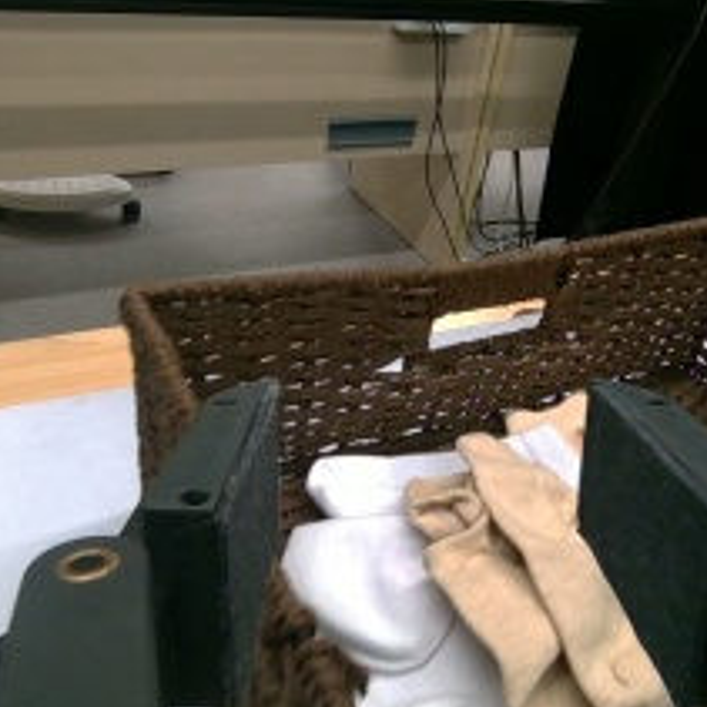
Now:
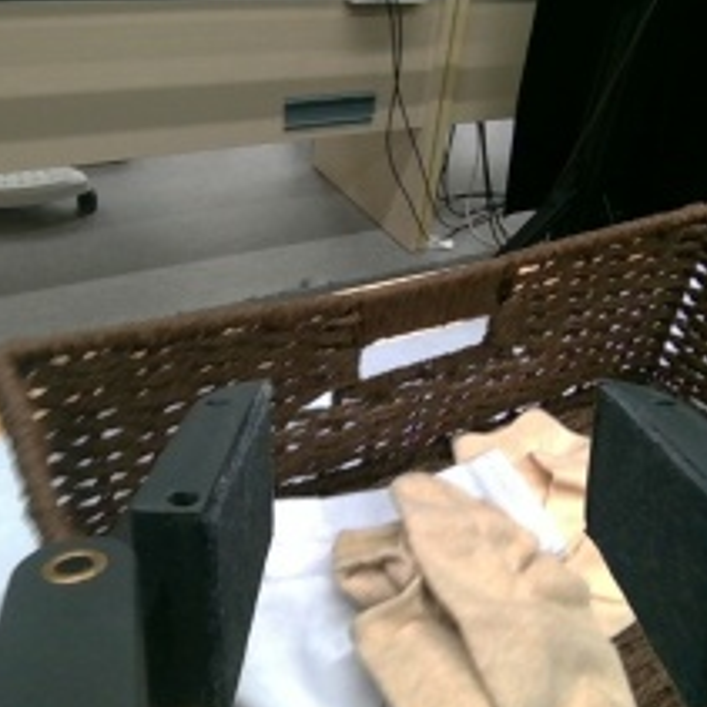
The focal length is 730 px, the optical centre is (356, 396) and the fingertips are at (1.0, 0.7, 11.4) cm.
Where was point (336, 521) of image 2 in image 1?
[404, 474]
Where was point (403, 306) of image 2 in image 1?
[473, 283]
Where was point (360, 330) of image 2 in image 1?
[434, 301]
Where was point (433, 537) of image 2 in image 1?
[498, 484]
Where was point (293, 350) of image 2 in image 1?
[373, 315]
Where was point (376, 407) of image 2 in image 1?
[442, 376]
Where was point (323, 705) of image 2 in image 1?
[396, 624]
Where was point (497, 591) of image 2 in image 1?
[554, 534]
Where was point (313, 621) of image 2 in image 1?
[387, 552]
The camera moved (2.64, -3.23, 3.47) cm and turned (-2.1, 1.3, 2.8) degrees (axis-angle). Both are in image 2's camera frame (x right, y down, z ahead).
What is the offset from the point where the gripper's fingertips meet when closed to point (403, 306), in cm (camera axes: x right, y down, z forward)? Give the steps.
In image 1: (473, 283)
Lens distortion: small
Corrected for the turn = (473, 283) rotated by (2.1, -1.3, -2.8) degrees = (450, 251)
Parallax in y = 251 - 306 = -55 px
Pixels from centre = 251 - 396 = -145 px
Depth = (focal length * move down - pixels from centre * move ahead) / parallax = (730 * (-3.23) - (-145) * 3.47) / (-55) = (-2357.9 - (-503.15)) / (-55) = -1854.75 / (-55) = 33.7 cm
Right of the camera = (x - centre x) * depth / focal length = (403 - 356) * 33.7 / 730 = 2.2 cm
Down from the camera = (y - centre y) * depth / focal length = (306 - 396) * 33.7 / 730 = -4.2 cm
Offset = (right, down, depth) - fingertips = (2.2, -4.2, 33.7) - (1.0, 0.7, 11.4) = (1.2, -4.9, 22.3) cm
Between the fingers? no
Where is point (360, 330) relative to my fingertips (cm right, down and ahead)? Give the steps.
In image 1: (434, 301)
Lens distortion: small
Corrected for the turn = (434, 301) rotated by (2.1, -1.3, -2.8) degrees = (412, 271)
Parallax in y = 271 - 330 = -59 px
Pixels from centre = 271 - 396 = -125 px
Depth = (focal length * move down - pixels from centre * move ahead) / parallax = (730 * (-3.23) - (-125) * 3.47) / (-59) = (-2357.9 - (-433.75)) / (-59) = -1924.15 / (-59) = 32.6 cm
Right of the camera = (x - centre x) * depth / focal length = (360 - 356) * 32.6 / 730 = 0.2 cm
Down from the camera = (y - centre y) * depth / focal length = (330 - 396) * 32.6 / 730 = -2.9 cm
Offset = (right, down, depth) - fingertips = (0.2, -2.9, 32.6) - (1.0, 0.7, 11.4) = (-0.8, -3.6, 21.2) cm
Between the fingers? no
